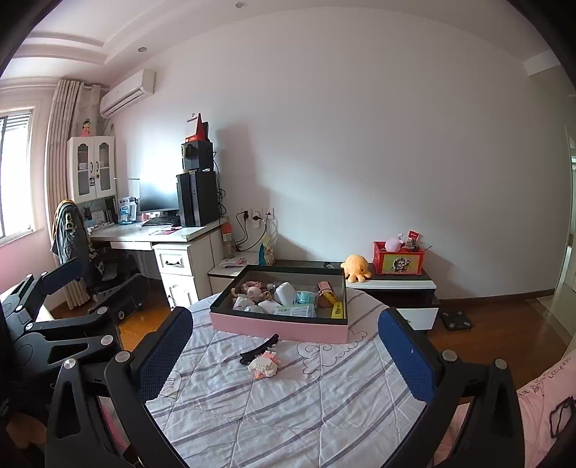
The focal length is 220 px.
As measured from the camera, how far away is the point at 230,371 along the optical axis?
330 millimetres

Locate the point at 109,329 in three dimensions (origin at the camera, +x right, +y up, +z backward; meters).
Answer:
(-0.090, -0.043, -0.082)

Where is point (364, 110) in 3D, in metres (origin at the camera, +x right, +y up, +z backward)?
(0.569, 0.952, -1.270)

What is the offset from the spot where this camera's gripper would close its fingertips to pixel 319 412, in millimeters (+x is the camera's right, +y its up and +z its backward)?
(49, -200, -120)

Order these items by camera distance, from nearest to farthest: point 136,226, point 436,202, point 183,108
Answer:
point 436,202 < point 183,108 < point 136,226

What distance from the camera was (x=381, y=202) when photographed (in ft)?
4.685

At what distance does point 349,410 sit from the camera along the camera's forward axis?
0.243 meters

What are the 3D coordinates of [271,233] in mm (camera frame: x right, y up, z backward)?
(-93, 99, -1653)

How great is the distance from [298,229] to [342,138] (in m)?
0.736

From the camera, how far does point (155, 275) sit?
2115 mm

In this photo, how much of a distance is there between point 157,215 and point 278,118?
1.362 m

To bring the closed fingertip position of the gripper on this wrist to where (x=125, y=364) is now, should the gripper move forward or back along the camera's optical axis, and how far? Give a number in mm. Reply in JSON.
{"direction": "back", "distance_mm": 72}

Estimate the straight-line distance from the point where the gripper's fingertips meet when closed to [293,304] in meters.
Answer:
0.382

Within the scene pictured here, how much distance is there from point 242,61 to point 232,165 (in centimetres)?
93.3

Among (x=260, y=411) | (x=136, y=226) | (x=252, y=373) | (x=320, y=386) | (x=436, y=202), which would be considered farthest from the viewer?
(x=136, y=226)

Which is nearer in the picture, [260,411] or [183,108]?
[260,411]

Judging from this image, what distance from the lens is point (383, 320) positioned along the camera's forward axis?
0.329 feet

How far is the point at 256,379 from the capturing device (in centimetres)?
31.7

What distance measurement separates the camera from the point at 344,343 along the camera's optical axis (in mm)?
390

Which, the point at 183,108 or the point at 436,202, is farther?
the point at 183,108

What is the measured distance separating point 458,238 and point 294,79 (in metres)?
1.739

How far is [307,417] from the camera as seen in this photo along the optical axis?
24.1cm

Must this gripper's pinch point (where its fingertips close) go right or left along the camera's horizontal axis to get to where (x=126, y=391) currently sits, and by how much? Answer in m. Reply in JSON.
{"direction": "left", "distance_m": 0.050}

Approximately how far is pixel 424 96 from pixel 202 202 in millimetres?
1814

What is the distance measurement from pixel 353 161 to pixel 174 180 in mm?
1367

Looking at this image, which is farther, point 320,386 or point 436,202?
point 436,202

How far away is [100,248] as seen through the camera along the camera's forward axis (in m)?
1.433
